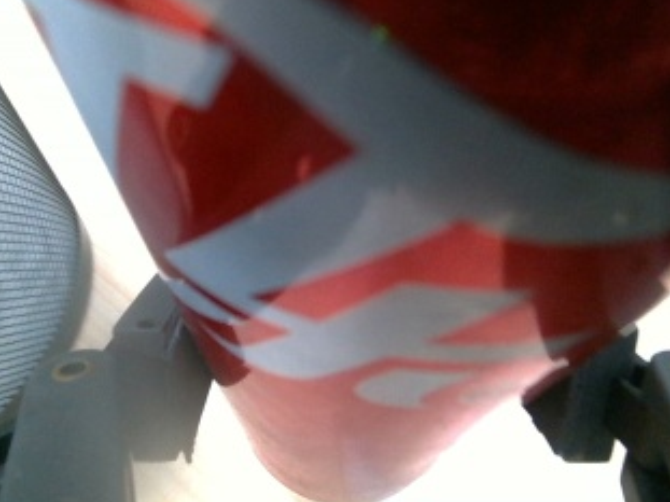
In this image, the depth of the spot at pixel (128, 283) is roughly 21.6 cm.
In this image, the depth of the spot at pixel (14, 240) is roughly 16.1 cm.
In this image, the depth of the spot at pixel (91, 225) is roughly 23.7 cm.
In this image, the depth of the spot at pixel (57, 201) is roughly 19.2 cm.
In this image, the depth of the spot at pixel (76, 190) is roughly 25.1 cm.
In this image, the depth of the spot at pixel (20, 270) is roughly 16.5 cm.
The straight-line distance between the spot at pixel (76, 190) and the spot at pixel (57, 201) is 6.6 cm.
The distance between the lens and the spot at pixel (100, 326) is 20.3 cm.
